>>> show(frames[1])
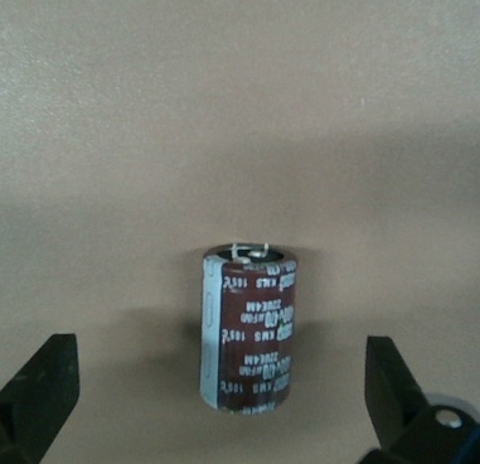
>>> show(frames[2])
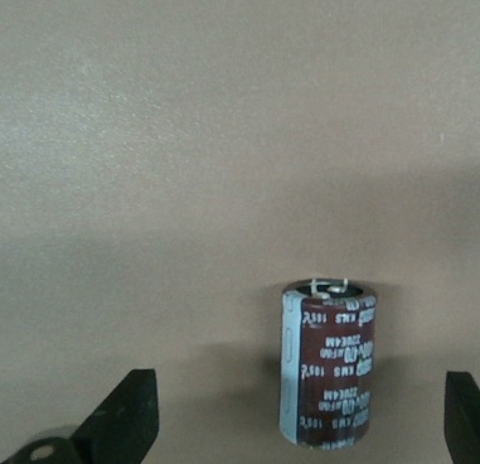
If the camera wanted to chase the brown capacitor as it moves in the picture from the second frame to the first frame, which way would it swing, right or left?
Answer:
left
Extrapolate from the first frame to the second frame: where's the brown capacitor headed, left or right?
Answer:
right
